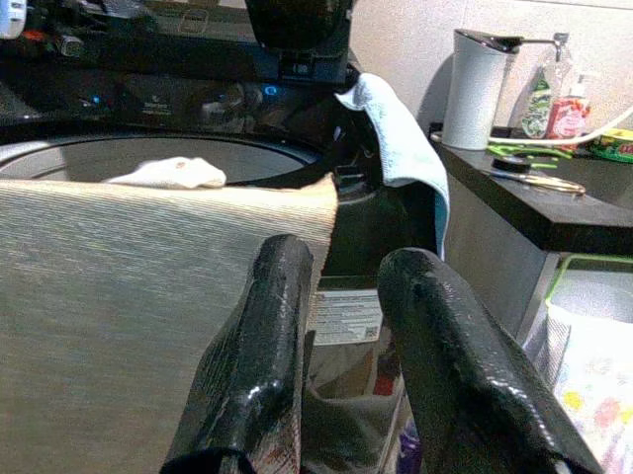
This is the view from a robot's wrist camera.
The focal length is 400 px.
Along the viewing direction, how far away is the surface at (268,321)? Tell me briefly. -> Close to 6.6 cm.
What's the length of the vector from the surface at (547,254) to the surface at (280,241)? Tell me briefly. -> roughly 53.9 cm
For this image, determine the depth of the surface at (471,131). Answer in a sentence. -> It's about 86.2 cm away.
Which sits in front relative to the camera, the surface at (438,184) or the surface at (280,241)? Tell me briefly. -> the surface at (280,241)
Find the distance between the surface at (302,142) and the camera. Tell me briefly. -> Maybe 64.1 cm.
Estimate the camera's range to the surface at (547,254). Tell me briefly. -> Roughly 53.1 cm.
